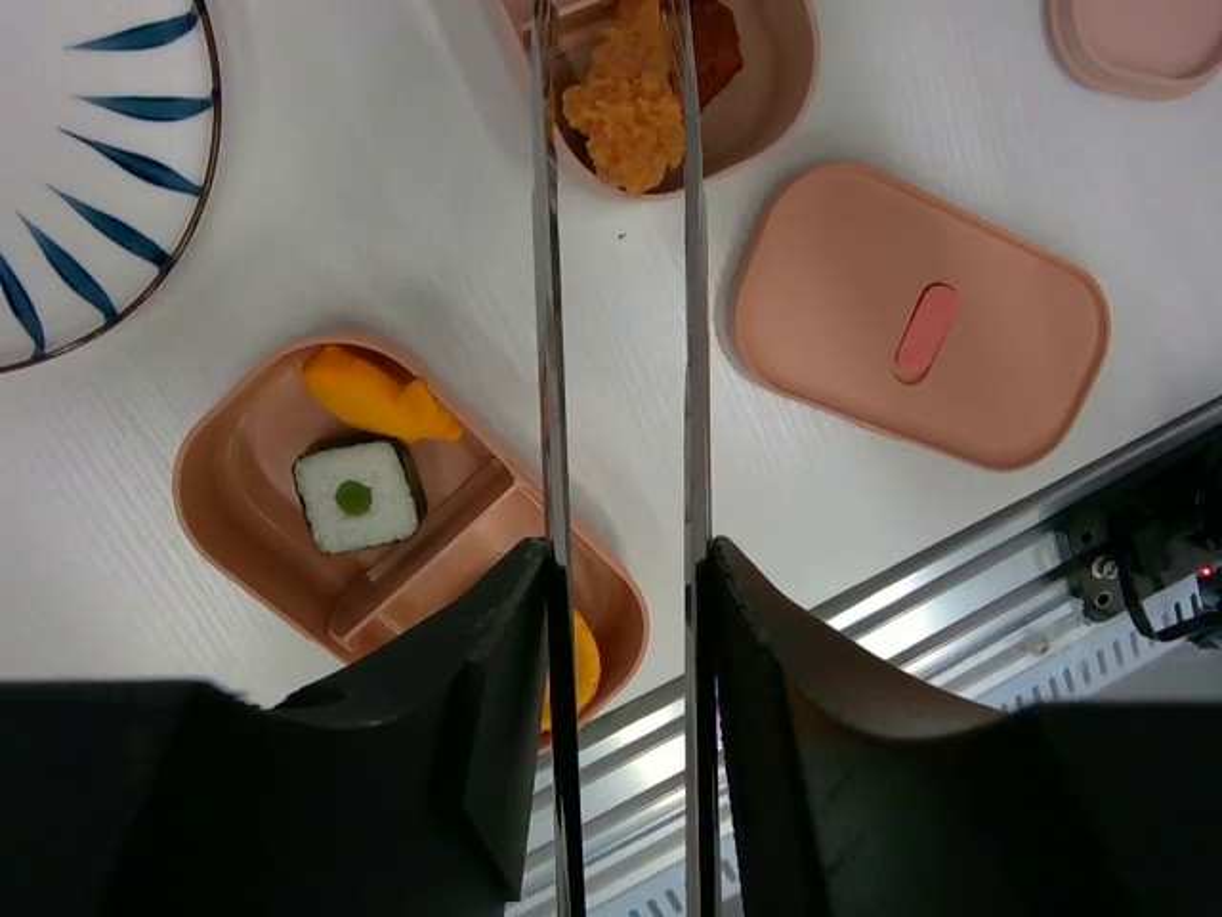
Which has the larger distance to the camera, the lid at 888,310 or the striped plate?
the lid
Not the length, the width: how wide is the lid at 888,310?
roughly 102 mm
If you measured straight from the lid at 888,310 to the striped plate at 111,85 with a ruler, what would you get?
roughly 311 mm
